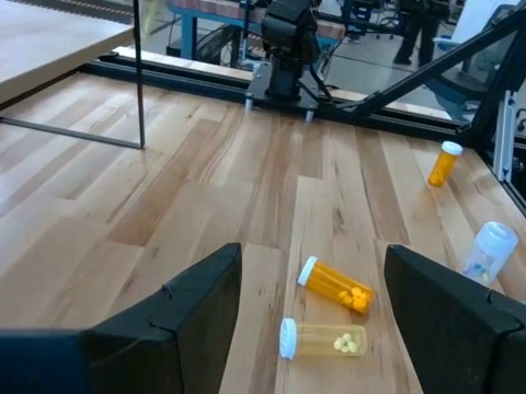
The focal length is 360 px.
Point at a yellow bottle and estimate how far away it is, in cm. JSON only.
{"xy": [306, 339], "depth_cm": 26.0}
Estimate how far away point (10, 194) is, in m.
0.347
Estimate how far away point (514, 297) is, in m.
0.349
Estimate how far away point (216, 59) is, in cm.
227.4
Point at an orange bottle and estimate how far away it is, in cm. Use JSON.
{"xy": [453, 149], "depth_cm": 46.8}
